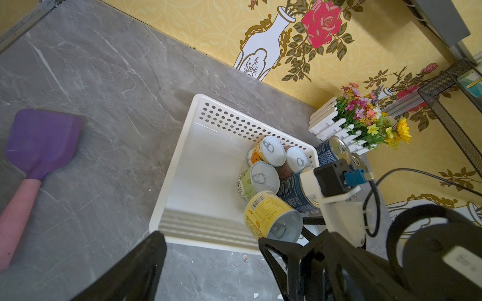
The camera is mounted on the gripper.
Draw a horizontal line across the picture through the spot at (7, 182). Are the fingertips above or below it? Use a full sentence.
In the picture, the fingertips are below the spot at (7, 182).

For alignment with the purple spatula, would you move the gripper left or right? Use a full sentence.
From the hand's current position, the purple spatula is to the left.

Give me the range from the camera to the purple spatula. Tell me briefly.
The purple spatula is at a depth of 0.259 m.

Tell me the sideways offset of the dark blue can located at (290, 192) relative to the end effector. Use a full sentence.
In the left-right direction, the dark blue can located at (290, 192) is displaced from the claw by 0.103 m to the right.

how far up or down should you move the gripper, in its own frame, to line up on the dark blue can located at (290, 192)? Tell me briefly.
Go 0.157 m down.

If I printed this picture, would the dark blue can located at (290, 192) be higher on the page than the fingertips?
Yes.

